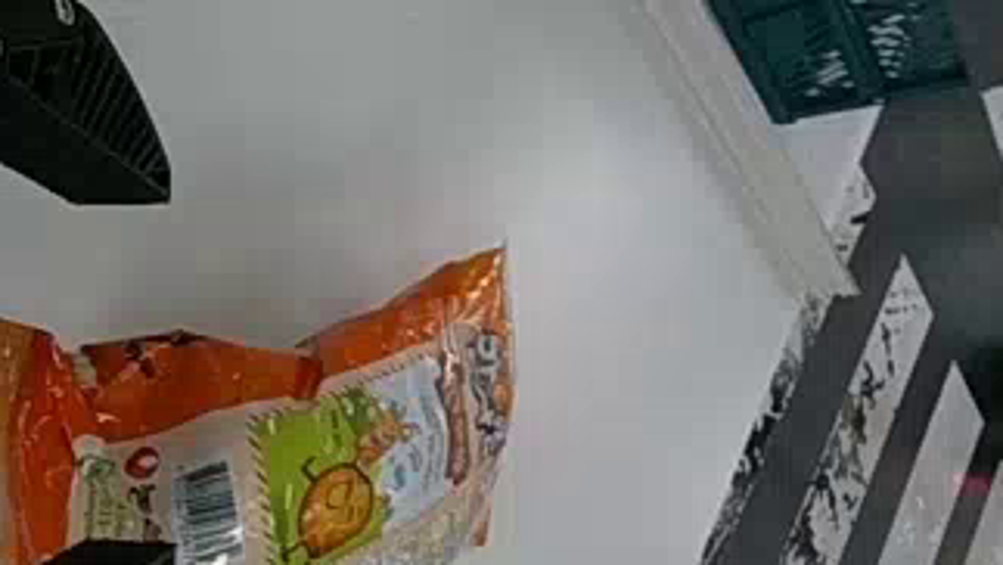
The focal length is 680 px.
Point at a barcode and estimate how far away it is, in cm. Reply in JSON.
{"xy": [206, 523], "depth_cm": 22.1}
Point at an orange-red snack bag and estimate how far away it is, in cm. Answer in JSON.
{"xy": [302, 457], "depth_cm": 23.5}
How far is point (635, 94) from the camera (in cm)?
42.4
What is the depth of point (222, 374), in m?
0.22
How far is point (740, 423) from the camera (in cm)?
52.8
